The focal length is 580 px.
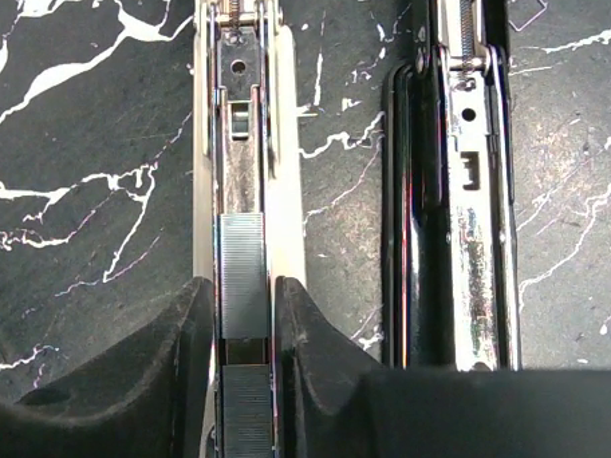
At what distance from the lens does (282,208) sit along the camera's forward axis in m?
0.18

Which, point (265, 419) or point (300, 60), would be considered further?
point (300, 60)

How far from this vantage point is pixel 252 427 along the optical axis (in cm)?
15.3

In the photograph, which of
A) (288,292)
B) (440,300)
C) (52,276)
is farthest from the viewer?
(52,276)

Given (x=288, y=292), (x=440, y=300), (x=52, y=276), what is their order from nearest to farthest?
(x=288, y=292), (x=440, y=300), (x=52, y=276)

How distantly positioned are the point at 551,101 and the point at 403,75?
0.05 m

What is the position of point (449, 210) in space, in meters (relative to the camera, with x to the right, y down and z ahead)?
(0.038, -0.005, 0.158)

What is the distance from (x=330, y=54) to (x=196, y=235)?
73 mm

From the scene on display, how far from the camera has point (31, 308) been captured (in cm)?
18.3

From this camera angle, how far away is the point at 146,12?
0.19 meters

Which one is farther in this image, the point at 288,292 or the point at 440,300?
the point at 440,300

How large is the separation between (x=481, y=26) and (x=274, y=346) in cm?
10.6

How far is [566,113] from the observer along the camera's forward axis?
190 millimetres

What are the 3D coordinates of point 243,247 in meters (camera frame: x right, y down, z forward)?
(-0.017, 0.005, 0.157)

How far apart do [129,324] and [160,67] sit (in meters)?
0.09

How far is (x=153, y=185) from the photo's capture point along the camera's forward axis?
0.612 feet

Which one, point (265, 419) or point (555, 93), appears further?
point (555, 93)

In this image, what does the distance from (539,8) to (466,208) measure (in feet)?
0.27

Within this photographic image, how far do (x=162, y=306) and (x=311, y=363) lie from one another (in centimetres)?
10.7

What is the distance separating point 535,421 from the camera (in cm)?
3.3

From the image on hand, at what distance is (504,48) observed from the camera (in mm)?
163

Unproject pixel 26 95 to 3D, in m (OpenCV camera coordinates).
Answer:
(-0.094, -0.045, 0.189)

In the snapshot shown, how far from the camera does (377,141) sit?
0.19 m
